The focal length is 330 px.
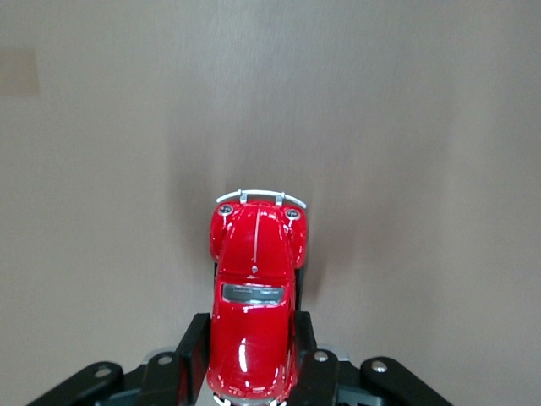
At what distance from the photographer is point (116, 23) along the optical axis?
0.507 ft

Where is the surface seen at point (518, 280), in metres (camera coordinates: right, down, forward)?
(0.126, 0.038, 0.166)

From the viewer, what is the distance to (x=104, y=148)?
0.16 metres

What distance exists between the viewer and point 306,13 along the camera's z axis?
0.499 feet

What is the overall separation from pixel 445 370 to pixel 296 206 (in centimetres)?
12.1

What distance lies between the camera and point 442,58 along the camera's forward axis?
154 mm

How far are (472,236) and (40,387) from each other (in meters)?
0.24

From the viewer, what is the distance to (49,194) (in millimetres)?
166

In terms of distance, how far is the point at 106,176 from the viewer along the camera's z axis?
0.538ft

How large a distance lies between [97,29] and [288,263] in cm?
14.2

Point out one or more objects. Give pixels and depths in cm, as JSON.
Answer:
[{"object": "toy", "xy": [254, 287], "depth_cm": 13.2}]

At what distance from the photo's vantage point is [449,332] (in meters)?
0.17

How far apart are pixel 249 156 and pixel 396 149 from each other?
71 millimetres

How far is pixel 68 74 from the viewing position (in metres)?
0.16

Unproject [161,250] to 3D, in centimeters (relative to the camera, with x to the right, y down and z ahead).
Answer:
(-5.7, 2.3, 16.8)
